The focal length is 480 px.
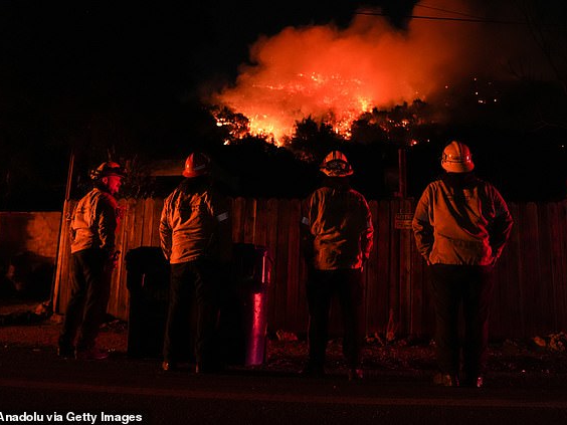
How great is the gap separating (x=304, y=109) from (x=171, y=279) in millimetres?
56900

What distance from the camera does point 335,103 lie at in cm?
5843

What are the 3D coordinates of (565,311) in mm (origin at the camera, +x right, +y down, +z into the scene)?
(3778, 1332, 6360)

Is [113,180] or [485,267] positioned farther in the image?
[113,180]

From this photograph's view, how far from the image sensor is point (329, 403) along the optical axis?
11.1ft

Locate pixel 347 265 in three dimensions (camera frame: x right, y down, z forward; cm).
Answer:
(58, 48, 438)

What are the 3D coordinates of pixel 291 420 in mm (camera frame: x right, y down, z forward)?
(48, 1301, 3020)

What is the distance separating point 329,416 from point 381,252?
3826 millimetres

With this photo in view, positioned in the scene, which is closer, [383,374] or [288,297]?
[383,374]

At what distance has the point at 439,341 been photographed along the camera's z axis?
156 inches

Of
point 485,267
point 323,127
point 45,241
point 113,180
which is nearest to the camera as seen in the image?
point 485,267

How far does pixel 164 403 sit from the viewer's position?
3334mm

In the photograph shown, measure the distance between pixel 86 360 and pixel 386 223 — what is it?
411cm

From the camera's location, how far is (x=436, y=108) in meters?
44.3

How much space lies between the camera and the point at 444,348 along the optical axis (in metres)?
3.91

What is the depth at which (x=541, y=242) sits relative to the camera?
6501mm

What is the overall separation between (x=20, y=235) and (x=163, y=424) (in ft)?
40.8

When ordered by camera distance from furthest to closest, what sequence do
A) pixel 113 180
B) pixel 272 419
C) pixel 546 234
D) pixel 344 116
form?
pixel 344 116 → pixel 546 234 → pixel 113 180 → pixel 272 419

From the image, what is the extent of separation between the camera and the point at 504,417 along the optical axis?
3.09 metres

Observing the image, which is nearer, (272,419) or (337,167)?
(272,419)

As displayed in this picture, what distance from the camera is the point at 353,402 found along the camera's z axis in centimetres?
342

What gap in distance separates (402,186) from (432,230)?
2798mm

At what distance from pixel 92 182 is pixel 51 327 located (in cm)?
307
